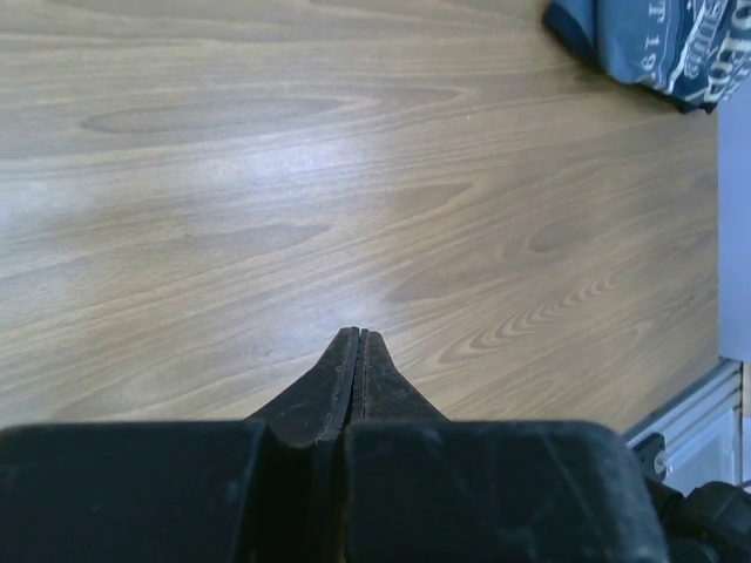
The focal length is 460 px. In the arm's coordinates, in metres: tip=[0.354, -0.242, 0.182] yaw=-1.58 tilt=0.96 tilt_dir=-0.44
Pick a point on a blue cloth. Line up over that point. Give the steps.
Blue cloth: at (678, 47)
Spot straight below the gripper: (236, 303)
Gap right in the image ≈ 0.378 m
Gap up in the image ≈ 0.216 m
Image right, in the arm's axes = (cos(yaw), sin(yaw)) = (cos(-1.58), sin(-1.58)) = (-0.009, -1.000)
Image up, in the arm's axes = (-sin(yaw), cos(yaw)) = (1.000, -0.009)
Move = gap right × image right + gap up × image up = 0.378 × (-0.009, -1.000) + 0.216 × (1.000, -0.009) = (0.213, -0.380) m
New position = tip + move = (0.354, -0.242) + (0.213, -0.380) = (0.567, -0.622) m
Length of the move = √(0.213² + (-0.380)²) = 0.436 m
Lined up to begin with (within 0.02 m)? 0.436 ≥ 0.02, so no
